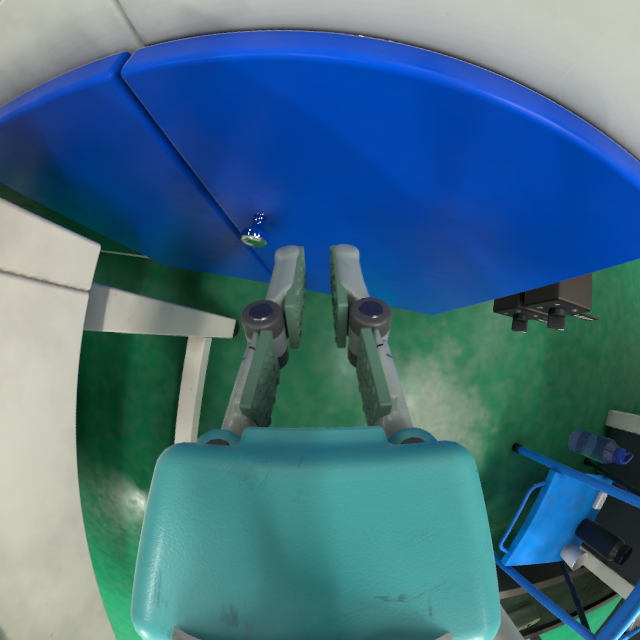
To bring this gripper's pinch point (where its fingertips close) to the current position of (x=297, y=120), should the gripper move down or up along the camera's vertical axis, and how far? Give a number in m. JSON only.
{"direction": "up", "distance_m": 0.082}

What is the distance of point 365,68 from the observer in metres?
0.09

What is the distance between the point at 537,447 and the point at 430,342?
21.59 inches

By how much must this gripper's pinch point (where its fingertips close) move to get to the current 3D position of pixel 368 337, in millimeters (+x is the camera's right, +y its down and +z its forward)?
(17, 22, -41)

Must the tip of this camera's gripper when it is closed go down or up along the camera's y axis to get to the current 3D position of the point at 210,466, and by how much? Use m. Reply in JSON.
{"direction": "down", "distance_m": 0.045}

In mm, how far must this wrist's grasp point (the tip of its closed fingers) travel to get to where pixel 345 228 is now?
144

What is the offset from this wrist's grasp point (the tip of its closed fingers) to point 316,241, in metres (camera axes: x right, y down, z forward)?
(-0.003, -0.068, 0.178)

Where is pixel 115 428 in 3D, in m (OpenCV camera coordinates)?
(-0.663, 0.352, 0.768)

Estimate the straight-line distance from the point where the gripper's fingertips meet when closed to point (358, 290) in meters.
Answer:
0.03

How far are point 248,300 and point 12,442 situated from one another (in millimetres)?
694

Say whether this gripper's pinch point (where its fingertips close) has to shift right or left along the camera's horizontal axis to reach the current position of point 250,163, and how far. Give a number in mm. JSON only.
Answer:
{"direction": "left", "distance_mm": 44}

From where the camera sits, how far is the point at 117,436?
2.514 feet

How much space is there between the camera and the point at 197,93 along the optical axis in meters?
0.11

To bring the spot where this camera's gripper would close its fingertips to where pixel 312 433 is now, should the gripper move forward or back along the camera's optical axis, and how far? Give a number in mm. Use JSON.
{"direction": "back", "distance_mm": 73}

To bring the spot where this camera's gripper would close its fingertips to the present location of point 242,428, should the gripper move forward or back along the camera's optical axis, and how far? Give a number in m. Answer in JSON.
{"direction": "back", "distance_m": 0.056}

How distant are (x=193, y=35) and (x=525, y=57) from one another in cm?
14.9

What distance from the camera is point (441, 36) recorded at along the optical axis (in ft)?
0.24

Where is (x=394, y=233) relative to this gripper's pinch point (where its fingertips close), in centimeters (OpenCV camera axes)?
(6.6, -5.9, 11.2)

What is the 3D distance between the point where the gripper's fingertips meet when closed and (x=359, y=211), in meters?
0.11

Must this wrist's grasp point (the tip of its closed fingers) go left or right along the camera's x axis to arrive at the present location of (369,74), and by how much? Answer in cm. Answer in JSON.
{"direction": "right", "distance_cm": 2.0}
